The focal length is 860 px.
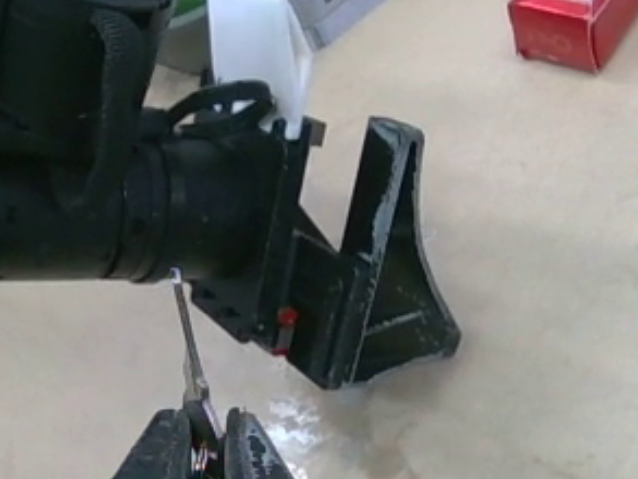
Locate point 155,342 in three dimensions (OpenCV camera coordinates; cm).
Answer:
(-9.3, 5.9, 47.6)

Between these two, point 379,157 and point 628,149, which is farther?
point 628,149

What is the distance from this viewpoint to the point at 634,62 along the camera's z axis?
1.529 feet

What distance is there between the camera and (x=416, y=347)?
1.198 feet

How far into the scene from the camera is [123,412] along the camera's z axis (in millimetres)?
457

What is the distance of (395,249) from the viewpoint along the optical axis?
332 millimetres

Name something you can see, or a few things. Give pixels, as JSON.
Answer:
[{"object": "thin metal blade", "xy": [186, 334]}]

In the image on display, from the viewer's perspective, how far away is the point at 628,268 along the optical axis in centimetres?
40.1

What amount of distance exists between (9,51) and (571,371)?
267 millimetres

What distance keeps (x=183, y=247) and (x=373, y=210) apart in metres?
0.069

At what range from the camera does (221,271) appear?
330mm

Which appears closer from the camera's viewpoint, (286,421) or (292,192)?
(292,192)

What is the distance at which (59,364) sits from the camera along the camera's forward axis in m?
0.495

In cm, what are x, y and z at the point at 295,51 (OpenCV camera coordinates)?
(-0.9, -6.6, 31.1)

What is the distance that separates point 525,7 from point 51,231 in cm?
28.6

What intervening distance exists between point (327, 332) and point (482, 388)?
0.104 m

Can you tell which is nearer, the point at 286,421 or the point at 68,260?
the point at 68,260

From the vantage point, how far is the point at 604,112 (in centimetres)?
45.5
